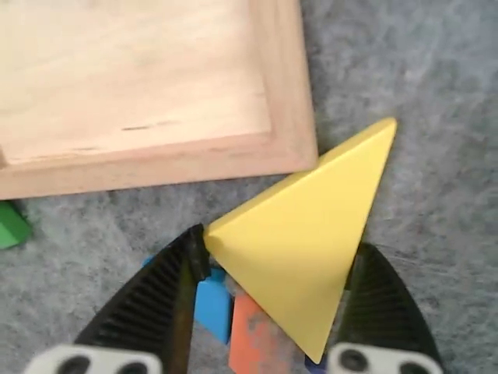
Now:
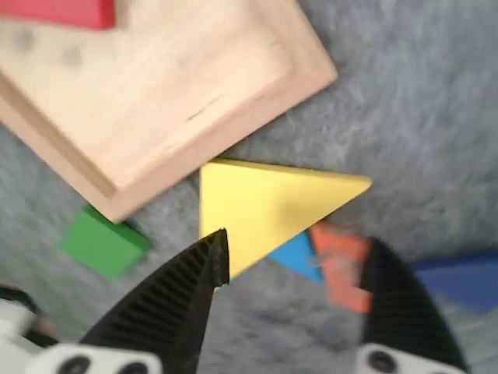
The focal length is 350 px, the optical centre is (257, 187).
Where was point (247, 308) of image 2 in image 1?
hidden
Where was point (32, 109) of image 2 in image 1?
out of view
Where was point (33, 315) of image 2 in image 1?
out of view
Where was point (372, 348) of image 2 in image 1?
on the gripper
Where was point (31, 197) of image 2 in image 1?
out of view
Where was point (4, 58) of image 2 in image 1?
out of view
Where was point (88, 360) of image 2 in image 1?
on the gripper
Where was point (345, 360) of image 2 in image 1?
out of view
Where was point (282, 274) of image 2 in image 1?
hidden
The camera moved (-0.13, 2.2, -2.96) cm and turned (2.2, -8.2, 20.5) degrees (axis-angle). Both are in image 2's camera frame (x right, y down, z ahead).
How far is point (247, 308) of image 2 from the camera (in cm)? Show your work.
Same point in image 1: hidden, so can't triangulate
Estimated depth ≈ 20.1 cm
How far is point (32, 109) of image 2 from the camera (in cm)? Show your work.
Same point in image 1: out of view, so can't triangulate
Estimated depth ≈ 14.7 cm
